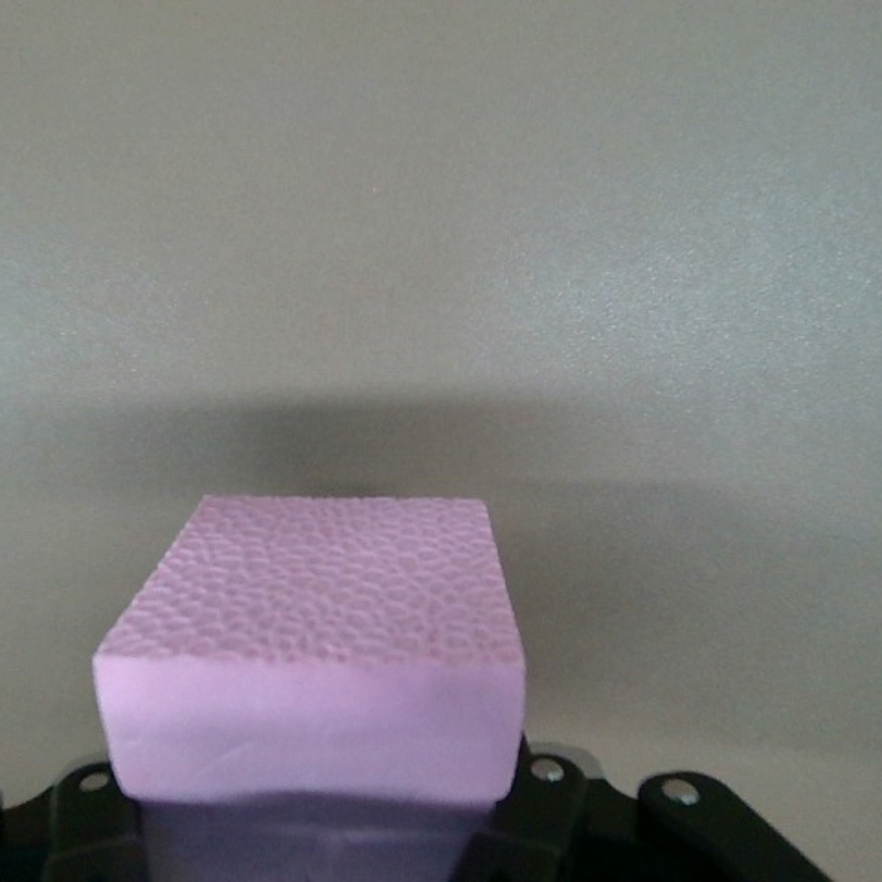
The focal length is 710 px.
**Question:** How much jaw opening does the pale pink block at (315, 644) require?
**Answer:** 2.3 inches.

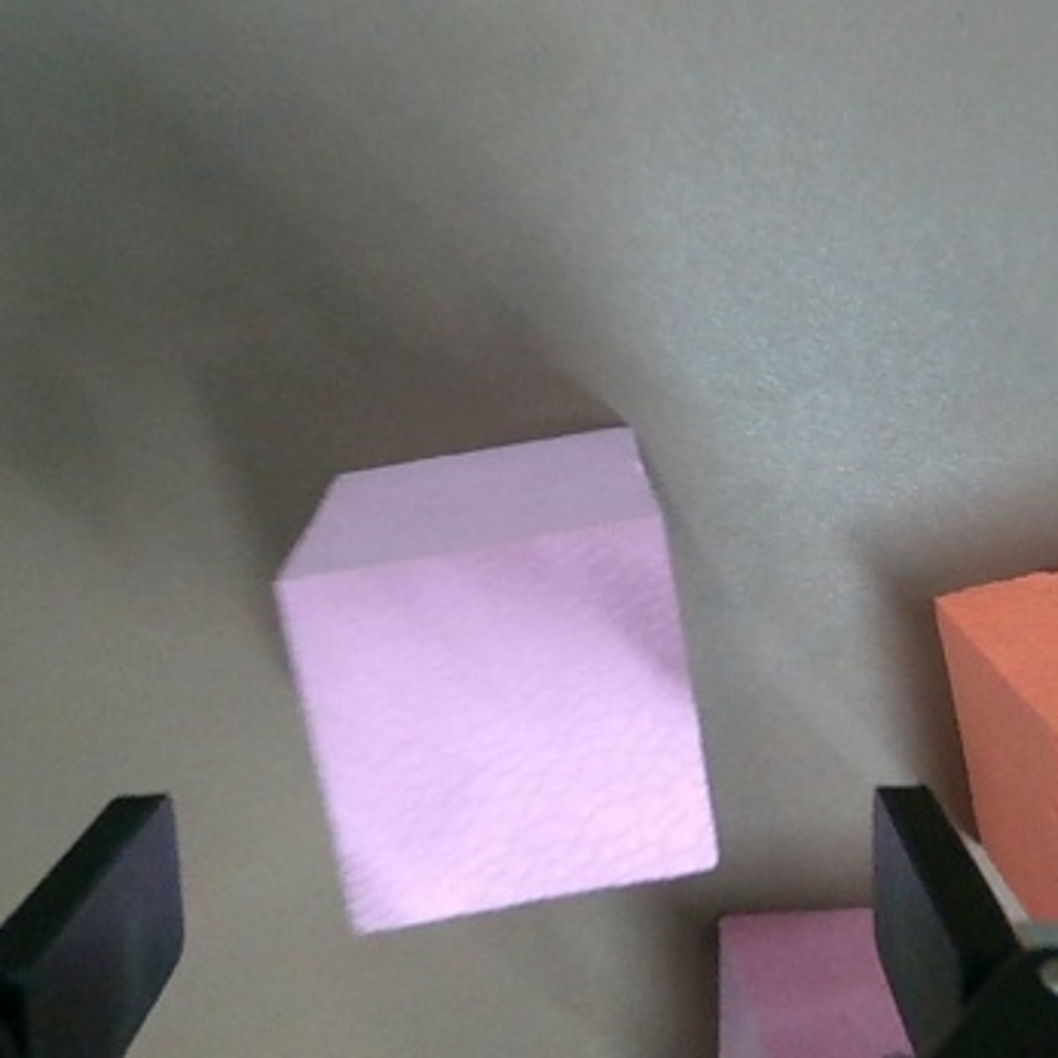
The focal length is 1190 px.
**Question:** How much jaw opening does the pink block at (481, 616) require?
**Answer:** 2.3 inches.

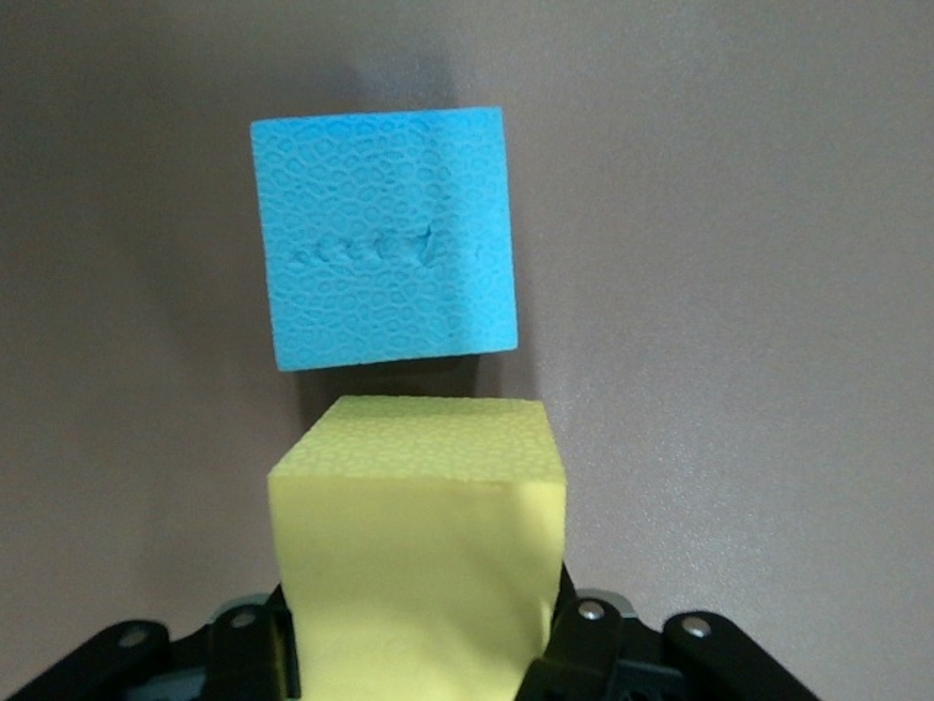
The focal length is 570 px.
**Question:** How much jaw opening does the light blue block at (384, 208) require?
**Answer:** 2.3 inches.

